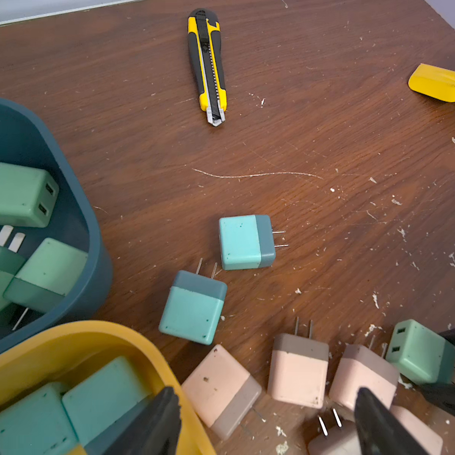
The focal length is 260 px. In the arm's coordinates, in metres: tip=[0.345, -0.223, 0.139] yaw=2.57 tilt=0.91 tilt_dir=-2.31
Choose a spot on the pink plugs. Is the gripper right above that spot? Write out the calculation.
Pink plugs: at (298, 370)
Going straight down, the gripper lands at: (235, 381)
Error right in the picture ≈ 0.046 m
Error up in the picture ≈ 0.007 m
Picture right, in the arm's axes = (cos(yaw), sin(yaw)) = (cos(2.57), sin(2.57)) = (-0.841, 0.541)
Picture up, in the arm's axes = (-sin(yaw), cos(yaw)) = (-0.541, -0.841)
Move = error right × picture right + error up × picture up = 0.046 × (-0.841, 0.541) + 0.007 × (-0.541, -0.841) = (-0.042, 0.019) m
Goal = tip + move = (0.345, -0.223) + (-0.042, 0.019) = (0.303, -0.204) m
Distance to move = √((-0.042)² + 0.019²) = 0.046 m
Lined up (within 0.02 m)? 0.046 ≥ 0.02, so no
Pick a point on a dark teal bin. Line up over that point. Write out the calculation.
Dark teal bin: at (17, 118)
Going straight down, the gripper lands at: (235, 381)
Error right in the picture ≈ -0.162 m
Error up in the picture ≈ 0.156 m
Picture right, in the arm's axes = (cos(yaw), sin(yaw)) = (cos(2.57), sin(2.57)) = (-0.841, 0.541)
Picture up, in the arm's axes = (-sin(yaw), cos(yaw)) = (-0.541, -0.841)
Move = error right × picture right + error up × picture up = -0.162 × (-0.841, 0.541) + 0.156 × (-0.541, -0.841) = (0.052, -0.219) m
Goal = tip + move = (0.345, -0.223) + (0.052, -0.219) = (0.397, -0.442) m
Distance to move = √(0.052² + (-0.219)²) = 0.225 m
Lined up before the move (within 0.02 m)? 0.225 ≥ 0.02, so no
